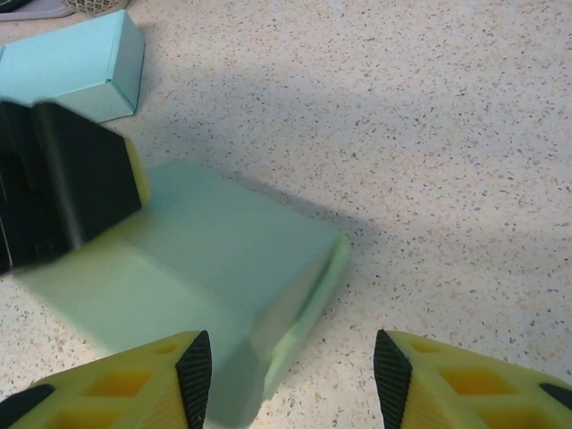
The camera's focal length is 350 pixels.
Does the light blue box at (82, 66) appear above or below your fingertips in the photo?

Above.

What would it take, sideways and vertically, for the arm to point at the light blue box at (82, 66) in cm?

Left 20.3cm; up 5.5cm.

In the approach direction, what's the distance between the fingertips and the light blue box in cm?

29.9cm.

